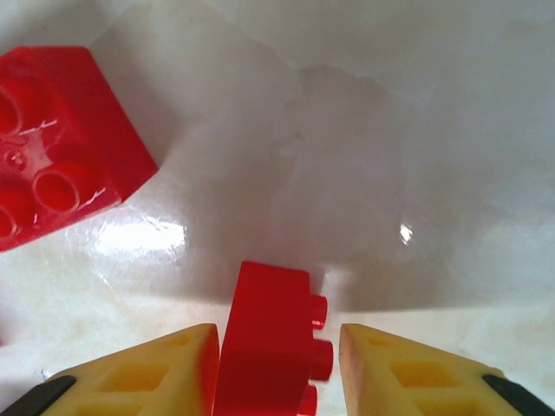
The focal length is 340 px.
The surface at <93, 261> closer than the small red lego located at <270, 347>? No
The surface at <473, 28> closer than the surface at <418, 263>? Yes
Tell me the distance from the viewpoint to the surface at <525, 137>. 3.0 inches
